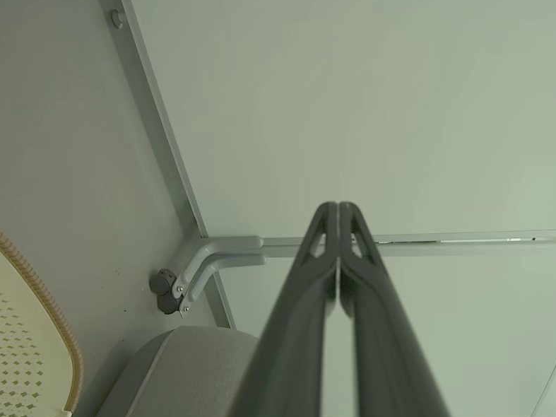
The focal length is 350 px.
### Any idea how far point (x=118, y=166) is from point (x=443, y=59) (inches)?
Approximately 28.3 inches.

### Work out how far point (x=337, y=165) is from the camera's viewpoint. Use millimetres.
Approximately 829 millimetres.

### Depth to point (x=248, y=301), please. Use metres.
Approximately 1.162 metres.

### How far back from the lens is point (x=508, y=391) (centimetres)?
Approximately 124.6 centimetres.

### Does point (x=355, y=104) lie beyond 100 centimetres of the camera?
No.

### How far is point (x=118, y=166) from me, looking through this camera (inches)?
Approximately 31.3 inches.

